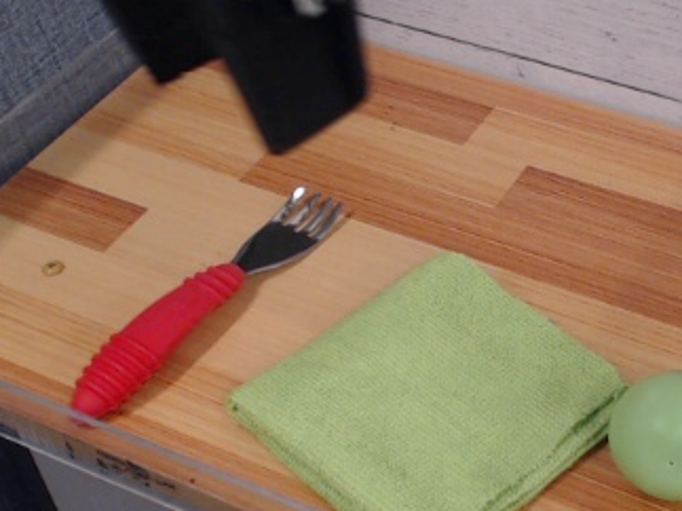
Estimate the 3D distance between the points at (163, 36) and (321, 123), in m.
0.057
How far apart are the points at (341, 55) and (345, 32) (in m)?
0.007
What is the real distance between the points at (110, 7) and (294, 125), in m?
0.067
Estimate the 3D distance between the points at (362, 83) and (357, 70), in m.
0.003
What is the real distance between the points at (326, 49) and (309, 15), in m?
0.009
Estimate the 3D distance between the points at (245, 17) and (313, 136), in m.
0.037
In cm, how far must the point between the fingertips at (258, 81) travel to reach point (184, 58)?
2.6
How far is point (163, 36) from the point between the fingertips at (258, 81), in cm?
2.8
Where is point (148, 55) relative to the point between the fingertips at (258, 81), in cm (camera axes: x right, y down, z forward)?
-2.7, -0.7, 0.8
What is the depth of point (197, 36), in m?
0.307
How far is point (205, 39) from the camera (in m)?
0.309
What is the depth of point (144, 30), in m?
0.298
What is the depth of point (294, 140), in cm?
26.4
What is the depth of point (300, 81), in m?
0.264
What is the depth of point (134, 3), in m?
0.294
